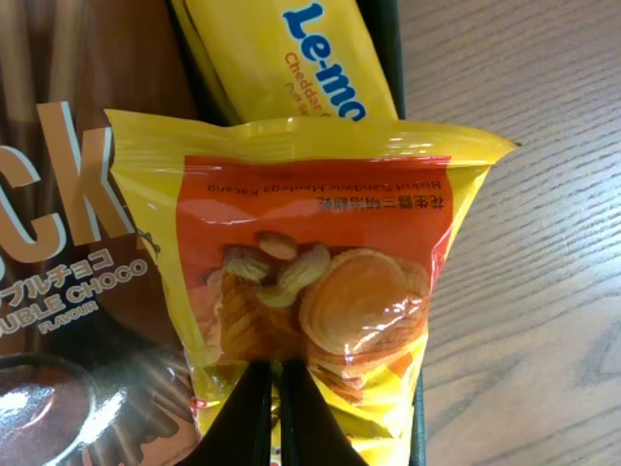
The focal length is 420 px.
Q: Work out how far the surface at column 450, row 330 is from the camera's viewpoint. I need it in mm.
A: 205
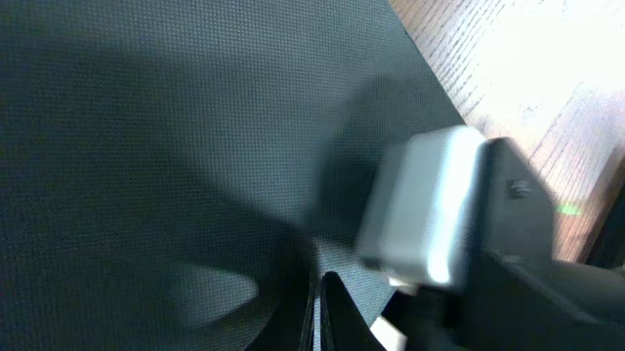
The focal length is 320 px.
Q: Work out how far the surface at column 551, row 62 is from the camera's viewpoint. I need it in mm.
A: 278
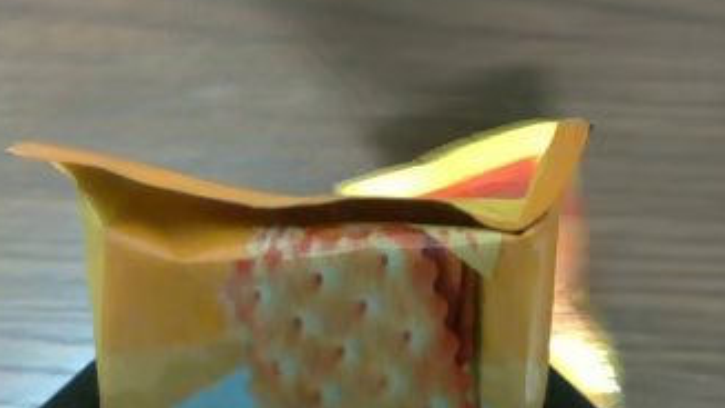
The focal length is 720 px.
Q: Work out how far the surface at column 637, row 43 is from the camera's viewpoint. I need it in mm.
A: 229
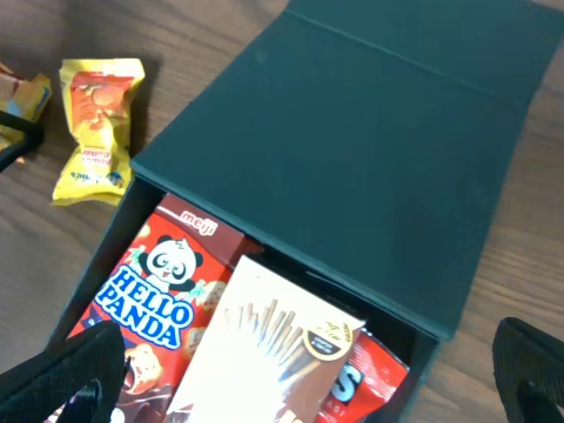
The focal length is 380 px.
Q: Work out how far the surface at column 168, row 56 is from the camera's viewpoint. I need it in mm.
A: 325
